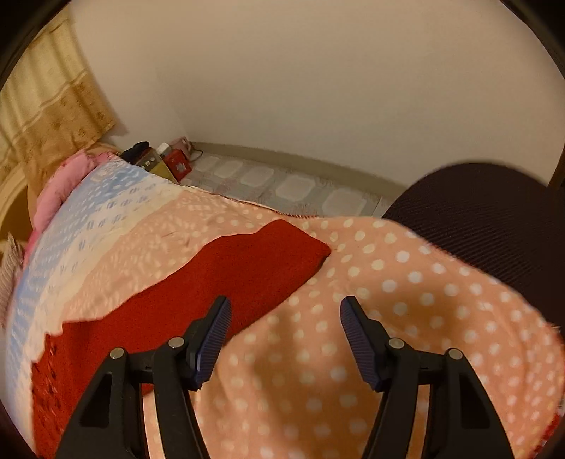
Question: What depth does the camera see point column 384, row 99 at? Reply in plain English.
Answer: The depth of point column 384, row 99 is 60.2 cm.

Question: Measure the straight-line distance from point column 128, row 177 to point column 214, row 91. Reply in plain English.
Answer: The distance from point column 128, row 177 to point column 214, row 91 is 88.9 cm.

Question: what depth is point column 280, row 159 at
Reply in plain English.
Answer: The distance from the camera to point column 280, row 159 is 122.2 cm.

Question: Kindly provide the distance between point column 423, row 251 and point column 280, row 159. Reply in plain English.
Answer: The direct distance between point column 423, row 251 and point column 280, row 159 works out to 118.9 cm.

